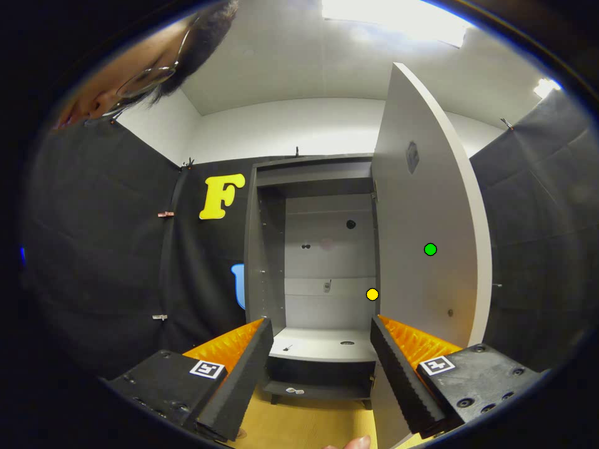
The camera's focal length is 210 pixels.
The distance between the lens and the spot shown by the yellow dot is 65.6 centimeters.
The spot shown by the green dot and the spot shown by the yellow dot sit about 58.0 centimeters from each other.
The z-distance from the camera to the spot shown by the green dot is 15.9 centimeters.
